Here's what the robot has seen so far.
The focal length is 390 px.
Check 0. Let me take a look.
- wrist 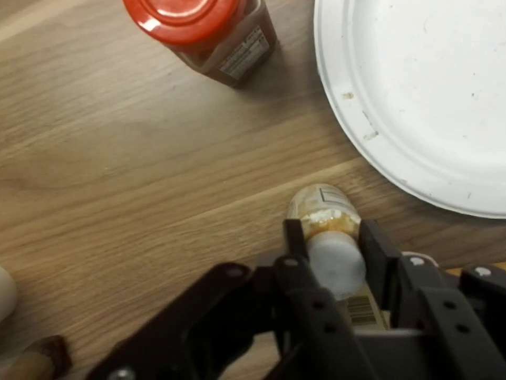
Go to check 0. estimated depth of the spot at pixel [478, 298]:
114mm
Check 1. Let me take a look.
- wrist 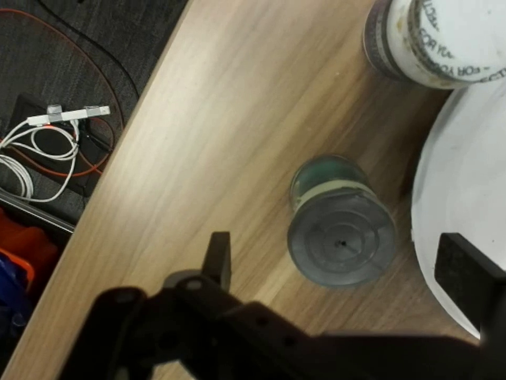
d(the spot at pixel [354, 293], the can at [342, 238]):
97mm
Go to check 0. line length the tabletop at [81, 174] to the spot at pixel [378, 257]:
209mm
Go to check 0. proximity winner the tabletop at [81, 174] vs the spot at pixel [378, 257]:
the spot at pixel [378, 257]
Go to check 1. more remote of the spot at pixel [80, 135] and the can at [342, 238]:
the spot at pixel [80, 135]
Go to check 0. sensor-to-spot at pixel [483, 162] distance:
226mm
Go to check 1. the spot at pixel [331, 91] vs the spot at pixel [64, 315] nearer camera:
the spot at pixel [331, 91]
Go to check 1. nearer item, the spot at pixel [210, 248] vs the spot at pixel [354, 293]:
the spot at pixel [210, 248]
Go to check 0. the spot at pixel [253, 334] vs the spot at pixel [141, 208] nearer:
the spot at pixel [253, 334]
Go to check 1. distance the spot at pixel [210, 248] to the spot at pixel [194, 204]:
95mm
